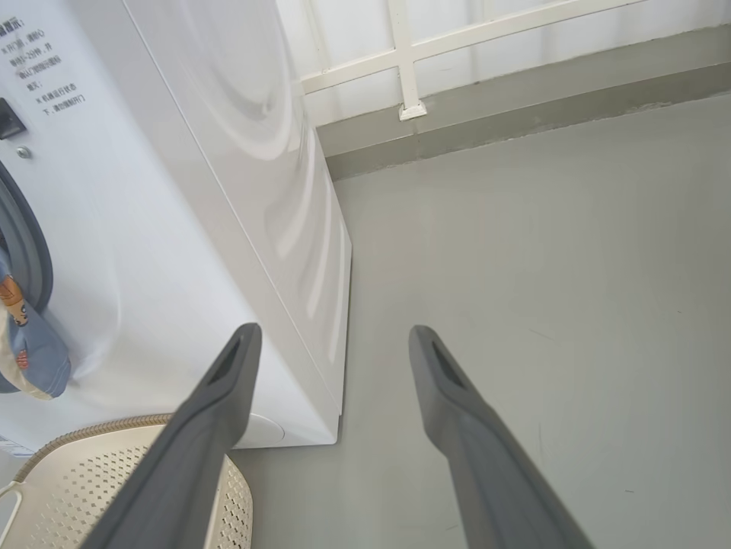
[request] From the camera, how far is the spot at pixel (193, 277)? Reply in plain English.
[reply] Close to 0.265 m.
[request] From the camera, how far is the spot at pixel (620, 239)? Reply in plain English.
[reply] Close to 0.620 m.
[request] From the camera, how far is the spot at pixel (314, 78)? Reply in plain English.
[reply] Close to 0.915 m.
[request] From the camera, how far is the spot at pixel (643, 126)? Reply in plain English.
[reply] Close to 0.839 m.
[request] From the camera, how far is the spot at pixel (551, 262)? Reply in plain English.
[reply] Close to 0.619 m.
